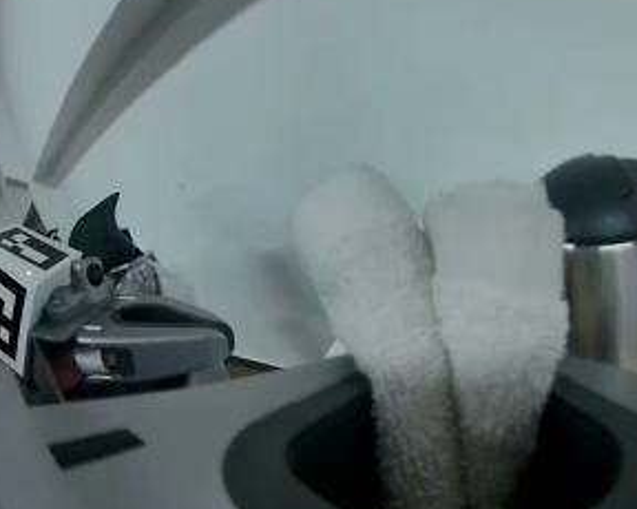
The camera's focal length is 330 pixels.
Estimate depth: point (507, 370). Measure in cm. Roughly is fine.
6
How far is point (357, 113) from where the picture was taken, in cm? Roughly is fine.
62
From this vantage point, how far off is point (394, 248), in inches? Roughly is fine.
3
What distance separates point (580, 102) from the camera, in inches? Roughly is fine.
14
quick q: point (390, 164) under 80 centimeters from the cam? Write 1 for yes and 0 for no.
1
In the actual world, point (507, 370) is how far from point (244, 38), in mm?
821
